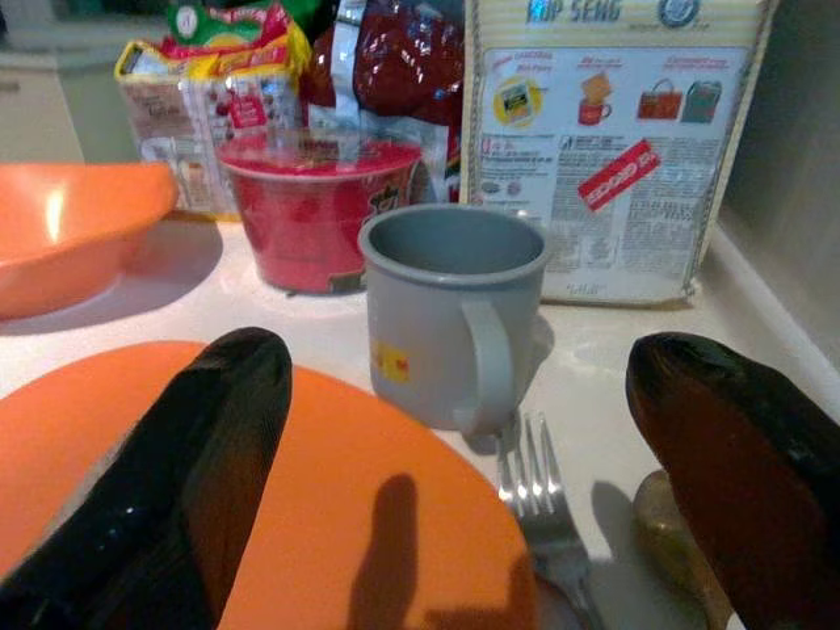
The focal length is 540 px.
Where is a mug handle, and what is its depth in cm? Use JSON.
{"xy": [491, 344], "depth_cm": 18.4}
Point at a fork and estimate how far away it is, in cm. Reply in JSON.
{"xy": [532, 492], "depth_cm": 19.8}
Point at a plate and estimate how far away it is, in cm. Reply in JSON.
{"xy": [381, 532], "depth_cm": 17.6}
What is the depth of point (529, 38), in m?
0.260
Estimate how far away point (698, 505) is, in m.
0.081
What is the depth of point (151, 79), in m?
0.399
